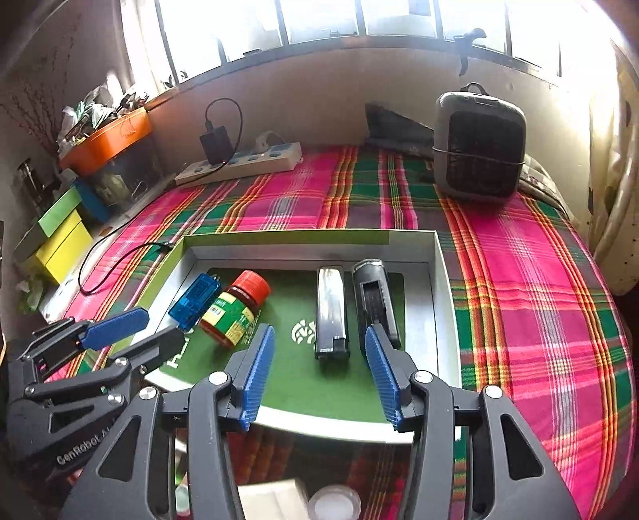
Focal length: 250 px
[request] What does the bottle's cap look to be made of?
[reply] Plastic
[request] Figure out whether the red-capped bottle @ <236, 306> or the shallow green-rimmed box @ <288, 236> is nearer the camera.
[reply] the red-capped bottle
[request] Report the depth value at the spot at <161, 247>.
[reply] 11.3 inches
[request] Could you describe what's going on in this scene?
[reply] Black gripper jaws with blue pads reach toward a shallow open box holding a few small items, including a bottle. The box rests on a brightly coloured cloth by a curved wall with windows above it. A power strip with a black adapter sits near the wall, and a dark boxy device stands to the right.
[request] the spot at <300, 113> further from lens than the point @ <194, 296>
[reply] yes
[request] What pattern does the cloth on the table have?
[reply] A colourful plaid
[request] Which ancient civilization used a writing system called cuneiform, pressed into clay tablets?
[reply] The Sumerians of Mesopotamia developed and used cuneiform.
